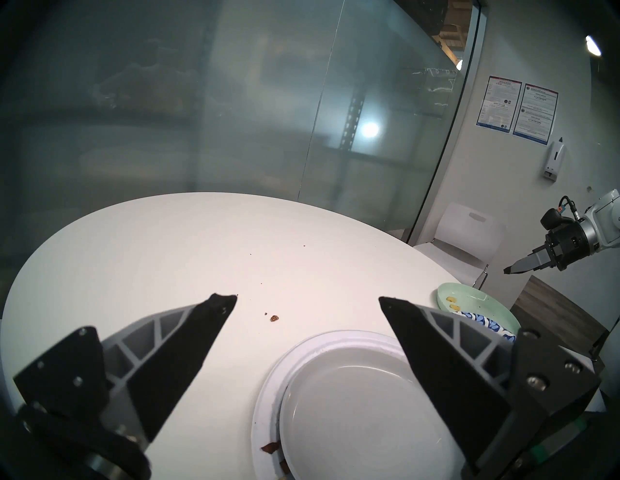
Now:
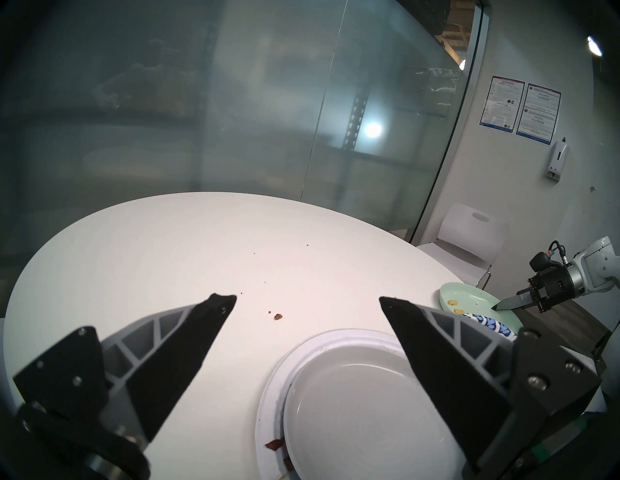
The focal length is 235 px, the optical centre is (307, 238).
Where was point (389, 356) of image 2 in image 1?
[386, 358]
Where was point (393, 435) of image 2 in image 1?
[390, 436]
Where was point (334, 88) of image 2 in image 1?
[331, 88]
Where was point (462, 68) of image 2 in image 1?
[459, 68]
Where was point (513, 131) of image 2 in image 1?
[509, 131]
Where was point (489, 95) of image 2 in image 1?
[485, 96]
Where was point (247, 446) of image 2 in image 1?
[244, 449]
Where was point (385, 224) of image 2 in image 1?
[382, 224]
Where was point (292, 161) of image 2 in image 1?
[289, 161]
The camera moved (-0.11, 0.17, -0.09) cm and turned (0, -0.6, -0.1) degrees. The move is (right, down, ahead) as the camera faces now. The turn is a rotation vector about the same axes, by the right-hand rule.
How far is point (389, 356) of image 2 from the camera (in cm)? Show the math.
Same point in image 1: (386, 358)
Lens distortion: small
Corrected for the turn = (386, 358) rotated by (0, 0.6, 0.1) degrees = (389, 359)
Shift in y = 359 - 356 = 3 px, too small to triangulate
Estimated depth ≈ 26.9 cm
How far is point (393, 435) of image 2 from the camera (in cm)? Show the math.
Same point in image 1: (390, 436)
Lens distortion: too large to triangulate
Estimated depth ≈ 19.2 cm
